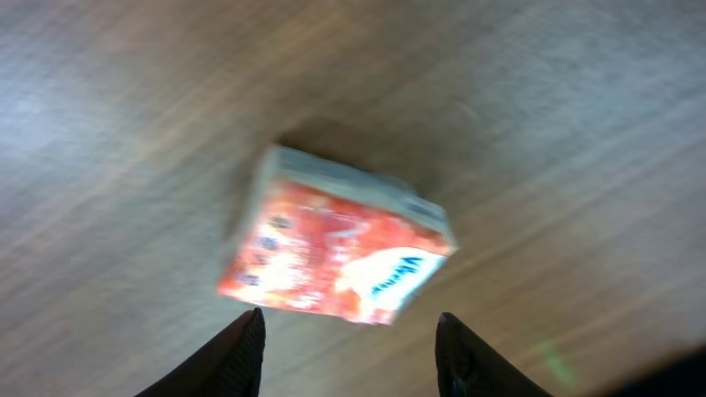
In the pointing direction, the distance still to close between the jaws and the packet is 0.027 m.
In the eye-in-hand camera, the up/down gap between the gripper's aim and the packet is 0.011 m up.
